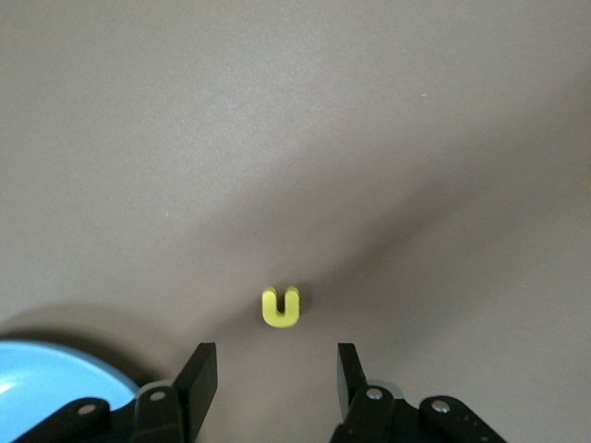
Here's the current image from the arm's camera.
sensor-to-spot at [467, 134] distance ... 21.4 centimetres
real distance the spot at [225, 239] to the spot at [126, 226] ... 6.2 centimetres
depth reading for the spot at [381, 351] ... 23.9 centimetres
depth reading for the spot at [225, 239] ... 22.4 centimetres
